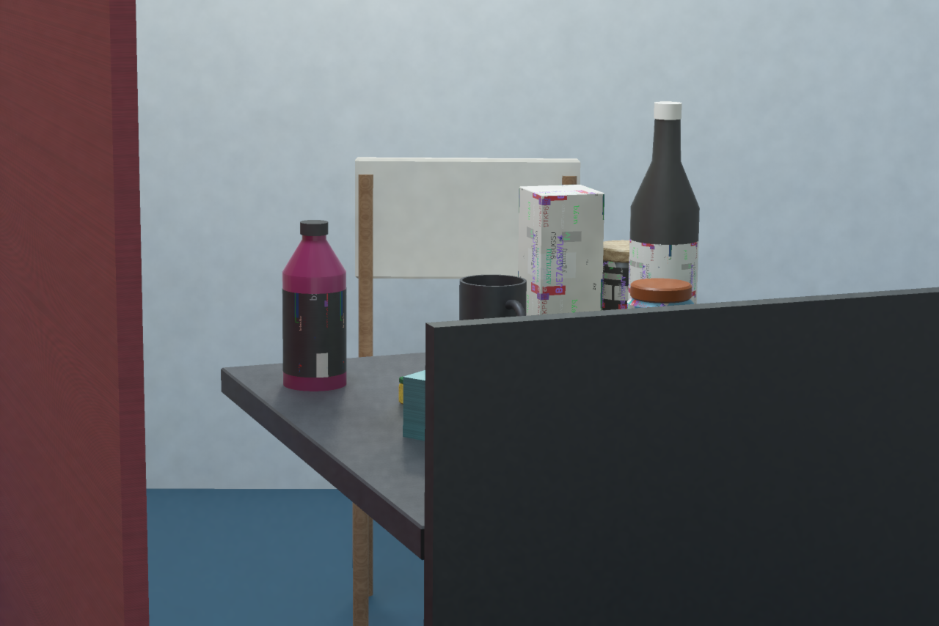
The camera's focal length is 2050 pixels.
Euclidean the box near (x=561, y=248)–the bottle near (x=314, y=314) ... 0.30 m.
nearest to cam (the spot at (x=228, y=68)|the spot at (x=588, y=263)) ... The spot at (x=588, y=263).
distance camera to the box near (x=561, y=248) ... 2.28 m.
